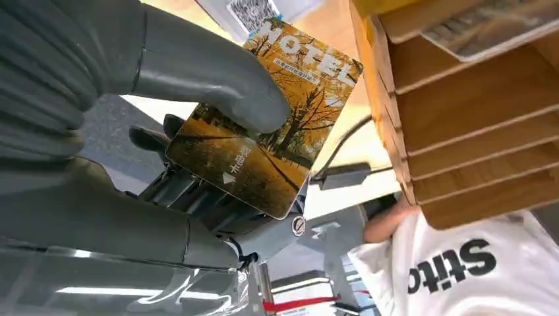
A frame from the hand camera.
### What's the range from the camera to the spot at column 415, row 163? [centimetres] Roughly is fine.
21 cm or so.

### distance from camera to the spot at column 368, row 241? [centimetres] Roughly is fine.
The depth is 95 cm.

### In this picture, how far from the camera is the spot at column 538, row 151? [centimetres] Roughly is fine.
That's 20 cm.

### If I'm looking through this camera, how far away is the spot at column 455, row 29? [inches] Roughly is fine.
Somewhere near 5 in.

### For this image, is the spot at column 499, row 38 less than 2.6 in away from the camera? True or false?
false

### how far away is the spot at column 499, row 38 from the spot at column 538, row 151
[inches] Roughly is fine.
approx 5 in

